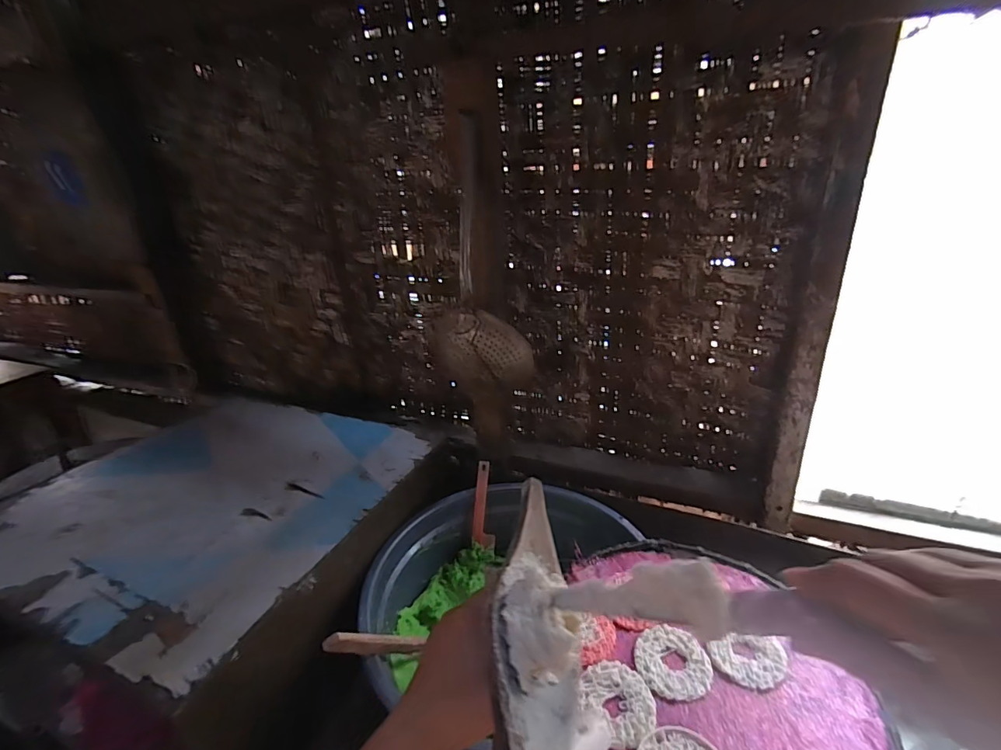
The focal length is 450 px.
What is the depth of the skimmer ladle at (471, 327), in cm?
72.4
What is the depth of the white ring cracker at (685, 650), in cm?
50.1
